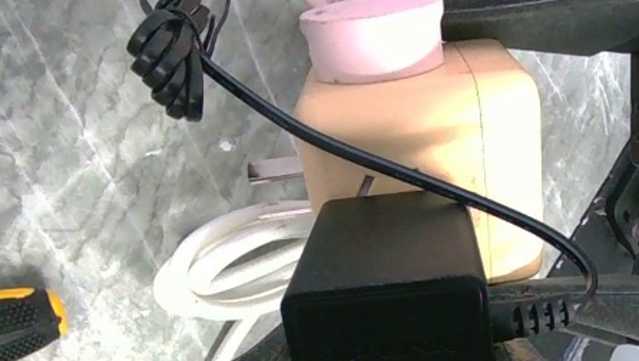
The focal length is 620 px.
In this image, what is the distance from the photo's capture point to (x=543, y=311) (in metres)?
0.12

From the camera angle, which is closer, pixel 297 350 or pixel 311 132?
pixel 297 350

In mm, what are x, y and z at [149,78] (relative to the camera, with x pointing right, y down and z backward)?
(-37, -22, -149)

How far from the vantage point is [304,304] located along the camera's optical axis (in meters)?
0.10

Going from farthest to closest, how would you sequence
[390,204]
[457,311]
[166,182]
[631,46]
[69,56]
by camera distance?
1. [166,182]
2. [69,56]
3. [631,46]
4. [390,204]
5. [457,311]

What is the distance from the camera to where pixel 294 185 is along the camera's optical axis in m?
0.29

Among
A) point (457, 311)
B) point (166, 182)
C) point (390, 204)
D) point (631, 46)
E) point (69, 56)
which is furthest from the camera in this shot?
point (166, 182)

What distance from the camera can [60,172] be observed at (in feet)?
0.79

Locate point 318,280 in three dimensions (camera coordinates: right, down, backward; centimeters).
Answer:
(0.0, 1.7, -10.5)

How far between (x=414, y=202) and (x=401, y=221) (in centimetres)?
1.3

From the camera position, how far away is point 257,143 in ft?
0.91

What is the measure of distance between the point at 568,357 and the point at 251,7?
317 millimetres

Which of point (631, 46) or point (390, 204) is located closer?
point (390, 204)

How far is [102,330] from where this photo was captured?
252mm

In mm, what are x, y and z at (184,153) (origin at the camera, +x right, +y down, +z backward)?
(-52, -10, -262)

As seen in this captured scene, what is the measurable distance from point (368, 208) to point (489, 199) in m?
0.03

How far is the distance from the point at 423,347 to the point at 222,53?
19.1cm

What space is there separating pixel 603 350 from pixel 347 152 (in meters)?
0.39

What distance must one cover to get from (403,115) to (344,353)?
6.2 centimetres

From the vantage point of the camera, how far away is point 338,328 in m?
0.10

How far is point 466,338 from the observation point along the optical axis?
3.89 inches

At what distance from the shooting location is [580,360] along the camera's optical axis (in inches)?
16.56

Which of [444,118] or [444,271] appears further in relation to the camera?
[444,118]
